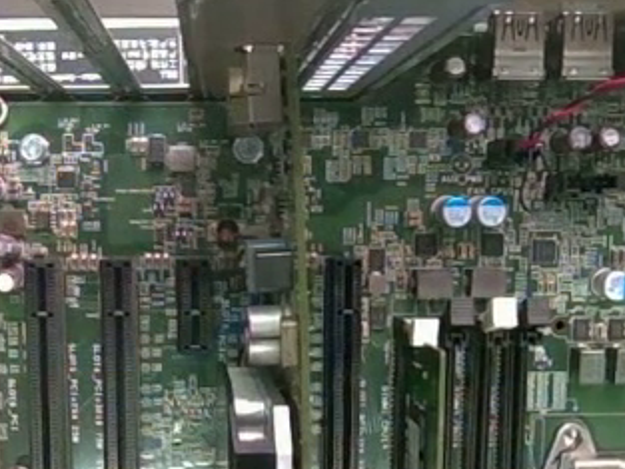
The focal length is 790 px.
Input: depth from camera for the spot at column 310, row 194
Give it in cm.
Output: 21.9 cm
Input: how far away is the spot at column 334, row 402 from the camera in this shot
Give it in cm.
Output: 22.0 cm
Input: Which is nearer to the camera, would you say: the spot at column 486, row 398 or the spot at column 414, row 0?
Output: the spot at column 414, row 0
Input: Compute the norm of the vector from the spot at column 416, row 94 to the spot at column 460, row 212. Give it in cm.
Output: 3.4 cm
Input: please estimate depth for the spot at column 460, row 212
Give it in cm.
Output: 22.0 cm
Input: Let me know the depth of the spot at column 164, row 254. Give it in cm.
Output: 21.5 cm
